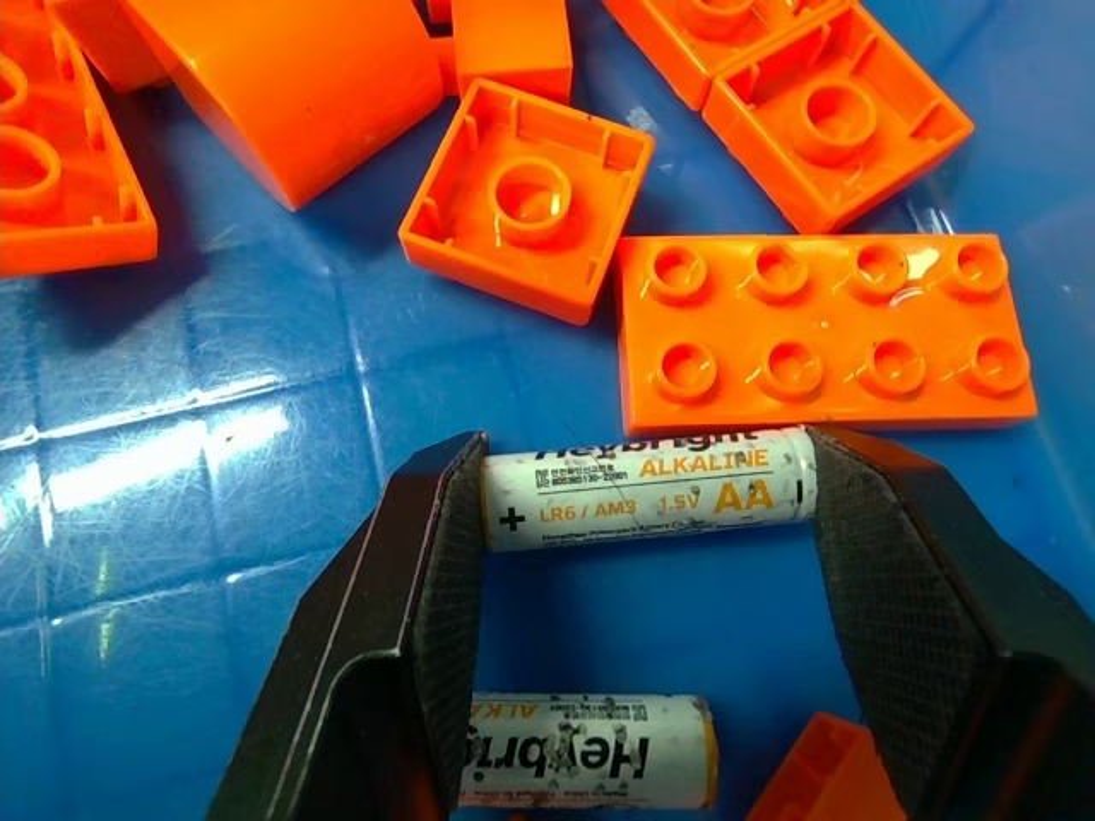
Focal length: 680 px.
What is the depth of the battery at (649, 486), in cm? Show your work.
Physical size ≈ 1.4 cm
Opposite edges: (645, 442), (654, 536)
Size in pixels = √((654 - 645)² + (536 - 442)²) = 94 px
Distance = focal length · physical size / size in pixels = 680 · 1.4 / 94 = 10.1 cm
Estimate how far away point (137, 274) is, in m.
0.110
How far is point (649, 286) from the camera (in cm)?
10.5
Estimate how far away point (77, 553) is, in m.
0.098
